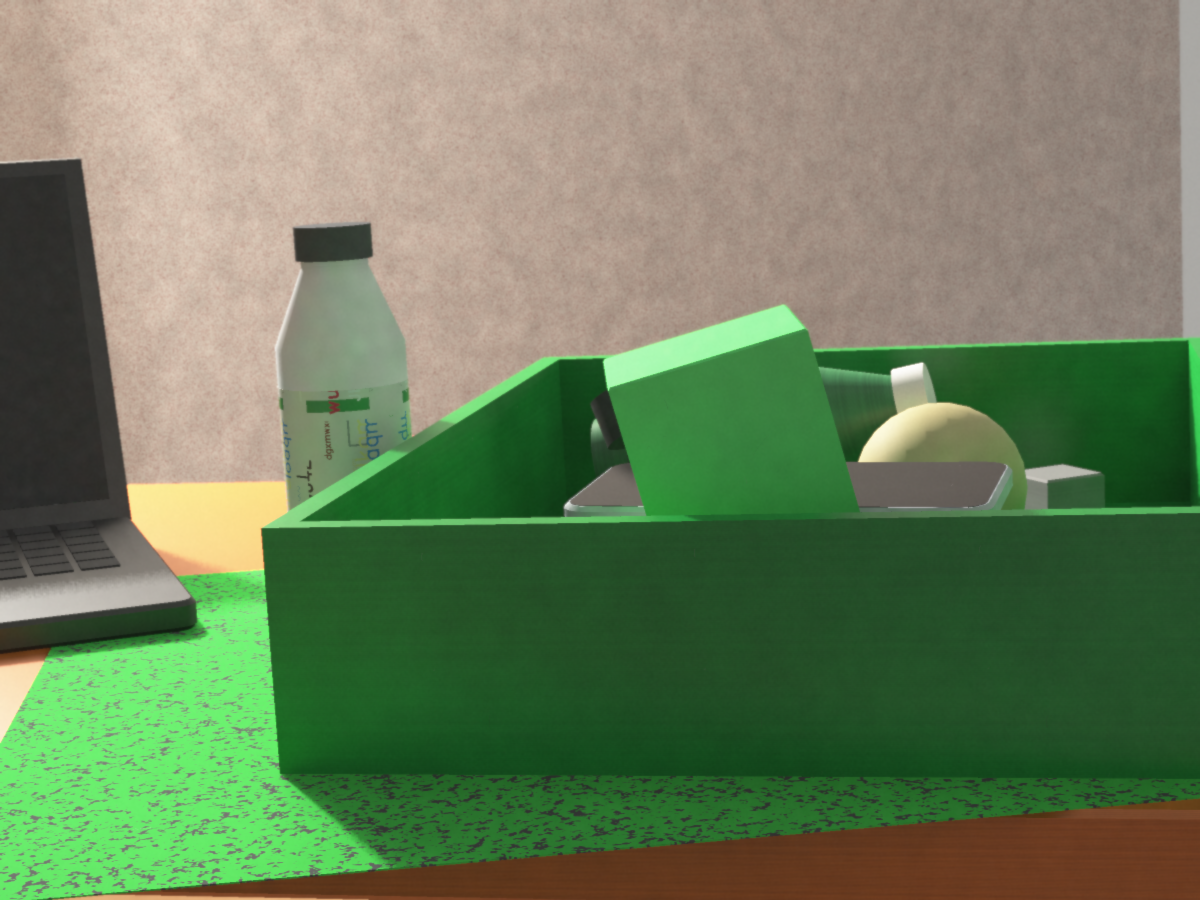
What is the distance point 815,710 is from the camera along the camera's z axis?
2.096 ft

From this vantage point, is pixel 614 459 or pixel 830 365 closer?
pixel 614 459

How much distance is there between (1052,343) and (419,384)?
3.576 meters

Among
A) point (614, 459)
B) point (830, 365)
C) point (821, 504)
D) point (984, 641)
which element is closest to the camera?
point (984, 641)

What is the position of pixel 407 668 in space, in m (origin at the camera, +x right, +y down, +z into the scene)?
(-0.056, 0.064, 0.659)

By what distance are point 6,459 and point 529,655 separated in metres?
0.469

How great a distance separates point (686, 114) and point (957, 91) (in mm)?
881

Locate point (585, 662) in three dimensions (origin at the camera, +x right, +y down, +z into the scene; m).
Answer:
(-0.004, 0.061, 0.649)

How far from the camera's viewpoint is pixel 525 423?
3.173ft

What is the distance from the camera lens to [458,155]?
14.890 feet

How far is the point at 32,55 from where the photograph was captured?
3.942 metres

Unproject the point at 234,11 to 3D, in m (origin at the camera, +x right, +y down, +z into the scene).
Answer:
(-0.681, -0.817, 4.187)

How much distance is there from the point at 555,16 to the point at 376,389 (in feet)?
12.825

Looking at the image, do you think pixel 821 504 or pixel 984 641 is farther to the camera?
pixel 821 504

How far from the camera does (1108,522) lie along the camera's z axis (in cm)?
61.5

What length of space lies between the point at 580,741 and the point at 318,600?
0.087m

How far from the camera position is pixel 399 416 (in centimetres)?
86.3

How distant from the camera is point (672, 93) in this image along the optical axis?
488.3 centimetres

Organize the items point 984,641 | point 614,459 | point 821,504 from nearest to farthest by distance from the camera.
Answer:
point 984,641 → point 821,504 → point 614,459

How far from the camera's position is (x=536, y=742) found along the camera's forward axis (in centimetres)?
65.6

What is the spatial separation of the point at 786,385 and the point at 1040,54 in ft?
16.975

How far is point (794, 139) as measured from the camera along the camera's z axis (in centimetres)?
512.7
